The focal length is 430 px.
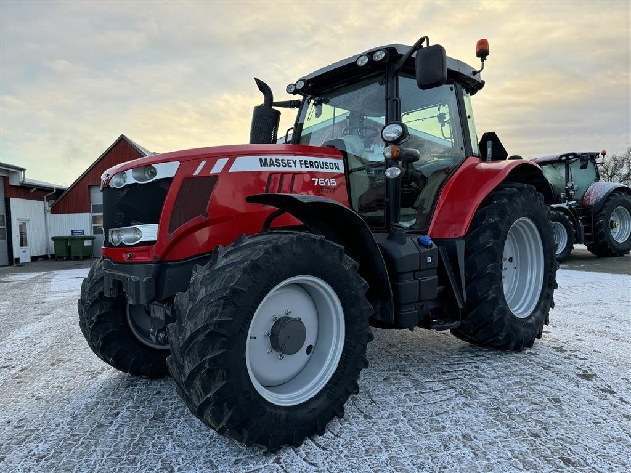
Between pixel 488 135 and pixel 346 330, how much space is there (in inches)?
109

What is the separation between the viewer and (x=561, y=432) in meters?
2.08

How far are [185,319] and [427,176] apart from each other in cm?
211

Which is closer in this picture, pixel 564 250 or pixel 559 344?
pixel 559 344

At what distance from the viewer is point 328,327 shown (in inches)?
90.0

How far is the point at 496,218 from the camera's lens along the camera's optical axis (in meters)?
3.10

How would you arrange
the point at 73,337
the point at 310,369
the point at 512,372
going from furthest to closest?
1. the point at 73,337
2. the point at 512,372
3. the point at 310,369

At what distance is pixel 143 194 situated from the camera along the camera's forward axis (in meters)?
2.33

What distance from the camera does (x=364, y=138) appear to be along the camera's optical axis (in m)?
3.04

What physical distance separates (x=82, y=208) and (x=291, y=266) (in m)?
19.7

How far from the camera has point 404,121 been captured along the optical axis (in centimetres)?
315

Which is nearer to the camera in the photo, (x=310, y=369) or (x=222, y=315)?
(x=222, y=315)

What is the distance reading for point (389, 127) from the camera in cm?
260

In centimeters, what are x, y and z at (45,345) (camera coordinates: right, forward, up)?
(-244, 387, -98)

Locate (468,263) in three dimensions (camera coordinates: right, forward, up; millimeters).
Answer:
(1083, 3035, -195)

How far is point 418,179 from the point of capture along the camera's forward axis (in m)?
3.16

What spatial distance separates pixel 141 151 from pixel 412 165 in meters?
18.3

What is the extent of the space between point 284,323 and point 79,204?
64.9 ft

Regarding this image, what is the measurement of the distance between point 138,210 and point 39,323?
3.47 m

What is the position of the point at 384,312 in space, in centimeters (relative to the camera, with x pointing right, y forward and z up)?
(41, 256, -46)

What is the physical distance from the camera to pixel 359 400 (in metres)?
2.47

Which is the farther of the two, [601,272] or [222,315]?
[601,272]

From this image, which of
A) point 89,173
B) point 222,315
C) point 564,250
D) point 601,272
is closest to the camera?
point 222,315
